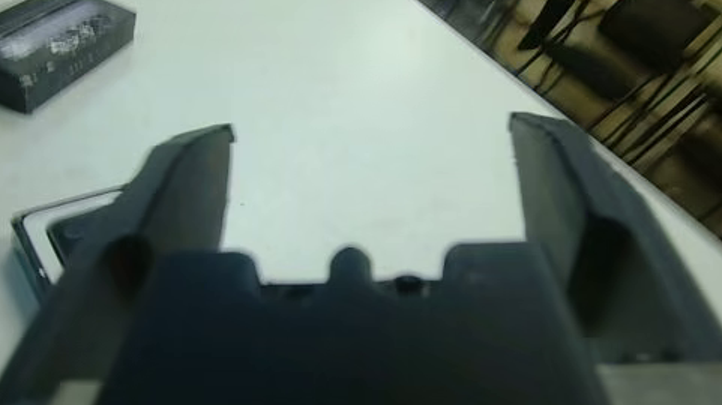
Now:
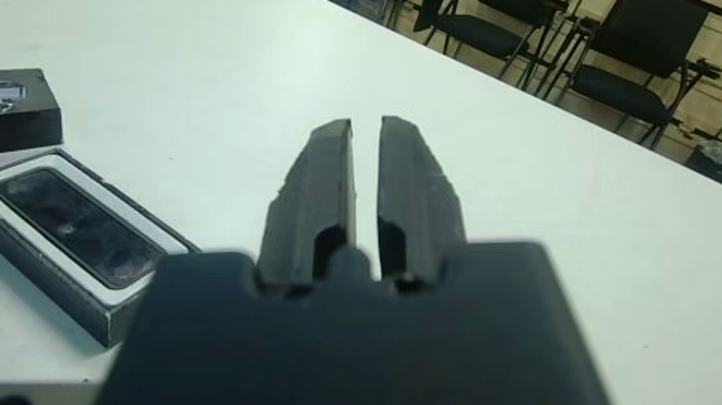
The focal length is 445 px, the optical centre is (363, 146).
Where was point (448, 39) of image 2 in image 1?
[550, 66]
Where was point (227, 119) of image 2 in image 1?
[310, 159]
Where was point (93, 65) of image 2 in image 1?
[191, 66]
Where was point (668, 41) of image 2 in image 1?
out of view
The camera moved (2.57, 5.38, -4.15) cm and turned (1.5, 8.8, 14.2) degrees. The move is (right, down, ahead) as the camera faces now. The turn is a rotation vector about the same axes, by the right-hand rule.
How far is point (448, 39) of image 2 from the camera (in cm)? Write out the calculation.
Match in image 1: (550, 66)
Lens distortion: small
With the camera's turn undone = (550, 66) rotated by (-1.5, -8.8, -14.2) degrees = (452, 48)
Shift in y = 48 − 39 = 9 px, too small to triangulate
Depth by eye ≈ 273.0 cm
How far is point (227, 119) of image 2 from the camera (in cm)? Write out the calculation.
Match in image 1: (310, 159)
Lens distortion: small
With the camera's turn undone = (310, 159) rotated by (-1.5, -8.8, -14.2) degrees = (246, 193)
Shift in y = 193 − 119 = 74 px
Pixels from centre = 193 − 146 = 47 px
Depth = (focal length × move down − pixels from centre × move ahead) / shift = (445 × 5.38 − 47 × (-4.15)) / 74 = (2394.1 − (-195.05)) / 74 = 2589.15 / 74 = 35.0 cm
